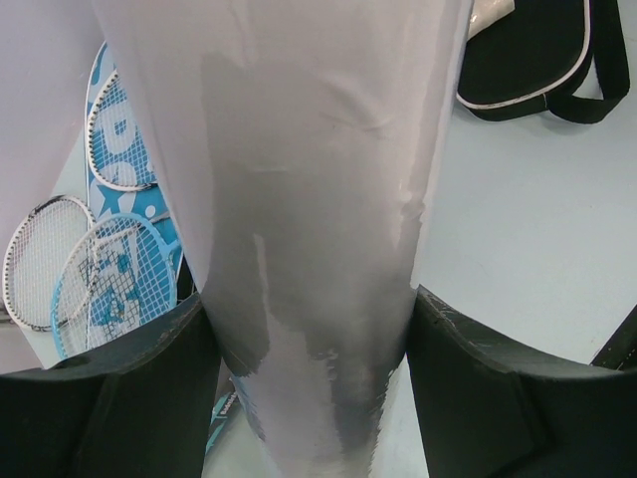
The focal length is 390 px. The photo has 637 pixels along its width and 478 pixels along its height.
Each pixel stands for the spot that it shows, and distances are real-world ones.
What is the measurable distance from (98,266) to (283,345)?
1.669 feet

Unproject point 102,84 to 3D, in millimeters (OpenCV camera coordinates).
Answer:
(-317, -228, 556)

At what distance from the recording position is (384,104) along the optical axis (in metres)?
0.069

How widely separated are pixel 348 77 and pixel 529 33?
32.1cm

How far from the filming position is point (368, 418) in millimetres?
139

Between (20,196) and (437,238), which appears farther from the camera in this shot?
(20,196)

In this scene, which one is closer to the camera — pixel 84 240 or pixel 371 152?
pixel 371 152

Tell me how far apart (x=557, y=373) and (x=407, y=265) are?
0.045 metres

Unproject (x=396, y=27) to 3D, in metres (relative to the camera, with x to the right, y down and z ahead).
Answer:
(0.012, -0.034, 0.061)

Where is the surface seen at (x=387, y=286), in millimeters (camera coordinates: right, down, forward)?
(17, 11, 100)

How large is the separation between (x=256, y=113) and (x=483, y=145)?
31.0 cm

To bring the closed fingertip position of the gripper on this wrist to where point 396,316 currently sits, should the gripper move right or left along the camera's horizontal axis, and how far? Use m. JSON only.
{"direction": "right", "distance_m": 0.023}

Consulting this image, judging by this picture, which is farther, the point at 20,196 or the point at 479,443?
the point at 20,196

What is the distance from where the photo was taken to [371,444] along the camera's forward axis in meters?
0.157

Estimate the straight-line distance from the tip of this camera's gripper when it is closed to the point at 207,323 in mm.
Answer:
48

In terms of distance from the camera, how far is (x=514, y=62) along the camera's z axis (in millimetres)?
309

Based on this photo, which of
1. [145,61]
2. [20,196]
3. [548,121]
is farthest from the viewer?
[20,196]

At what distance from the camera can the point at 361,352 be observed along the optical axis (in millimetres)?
112

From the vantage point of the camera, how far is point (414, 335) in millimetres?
123

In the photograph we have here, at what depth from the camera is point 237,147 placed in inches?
2.80

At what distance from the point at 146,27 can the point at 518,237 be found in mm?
313

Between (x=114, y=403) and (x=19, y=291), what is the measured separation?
722 millimetres

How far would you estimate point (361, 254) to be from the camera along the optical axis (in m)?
0.089

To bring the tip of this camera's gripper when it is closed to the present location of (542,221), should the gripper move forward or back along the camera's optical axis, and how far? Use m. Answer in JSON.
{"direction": "forward", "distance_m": 0.155}

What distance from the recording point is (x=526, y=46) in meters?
0.306

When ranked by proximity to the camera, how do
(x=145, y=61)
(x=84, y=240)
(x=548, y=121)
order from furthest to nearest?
(x=84, y=240)
(x=548, y=121)
(x=145, y=61)

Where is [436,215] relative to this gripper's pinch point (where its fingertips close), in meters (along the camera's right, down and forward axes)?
(0.103, -0.041, 0.194)
